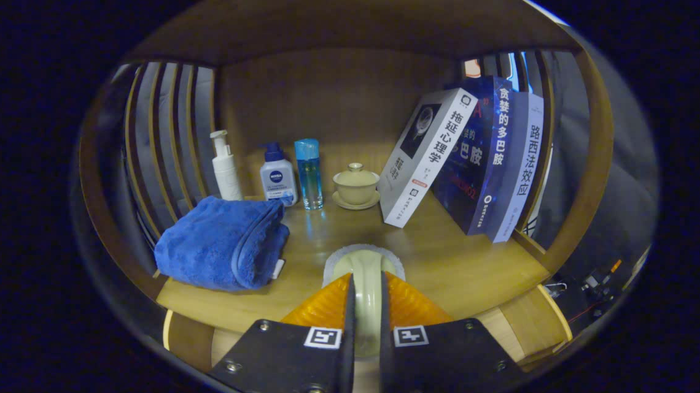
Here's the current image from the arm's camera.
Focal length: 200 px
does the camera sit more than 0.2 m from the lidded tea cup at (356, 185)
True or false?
True.
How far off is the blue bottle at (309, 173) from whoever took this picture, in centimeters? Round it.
Depth: 33 cm.
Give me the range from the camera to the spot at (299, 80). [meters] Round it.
The camera is 0.32 m from the spot at (299, 80).
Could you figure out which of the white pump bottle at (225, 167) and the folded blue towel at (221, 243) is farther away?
the white pump bottle
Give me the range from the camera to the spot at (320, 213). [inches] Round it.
Looks like 14 in.
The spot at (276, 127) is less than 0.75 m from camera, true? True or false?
True.
